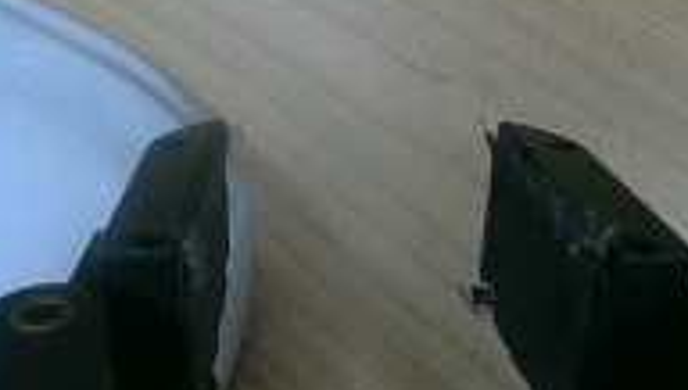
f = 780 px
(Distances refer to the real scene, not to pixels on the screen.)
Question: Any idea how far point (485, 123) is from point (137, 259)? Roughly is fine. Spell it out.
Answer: eleven centimetres

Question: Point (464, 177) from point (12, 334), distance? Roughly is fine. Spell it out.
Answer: eleven centimetres

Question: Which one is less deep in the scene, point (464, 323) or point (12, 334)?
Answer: point (12, 334)

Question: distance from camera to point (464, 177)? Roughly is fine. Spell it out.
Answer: seventeen centimetres

